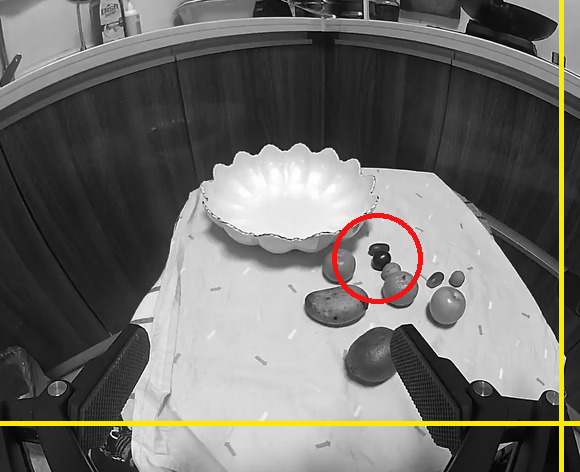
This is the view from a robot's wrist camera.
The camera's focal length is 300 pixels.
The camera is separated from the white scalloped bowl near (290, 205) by 20.9 inches.
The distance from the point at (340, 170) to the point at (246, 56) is 14.2 inches.
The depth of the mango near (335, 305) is 13.0 inches.
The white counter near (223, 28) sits 19.9 inches from the camera.
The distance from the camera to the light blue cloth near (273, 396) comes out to 10.7 inches.
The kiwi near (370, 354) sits 10.4 inches from the camera.
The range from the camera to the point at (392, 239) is 18.1 inches.
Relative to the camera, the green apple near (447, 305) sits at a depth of 12.3 inches.
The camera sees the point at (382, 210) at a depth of 20.5 inches.
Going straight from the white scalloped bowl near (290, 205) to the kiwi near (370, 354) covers 12.8 inches.
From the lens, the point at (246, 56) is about 23.6 inches away.
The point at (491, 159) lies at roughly 20.6 inches from the camera.
